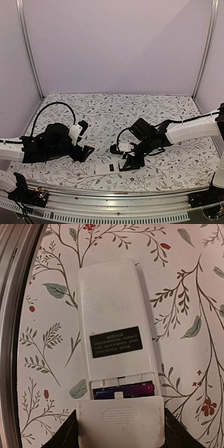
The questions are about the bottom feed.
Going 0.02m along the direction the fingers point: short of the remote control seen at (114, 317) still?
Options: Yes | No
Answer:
Yes
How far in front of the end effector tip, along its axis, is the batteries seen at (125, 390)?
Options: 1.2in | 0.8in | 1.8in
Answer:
0.8in
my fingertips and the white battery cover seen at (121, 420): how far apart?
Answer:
0.6in
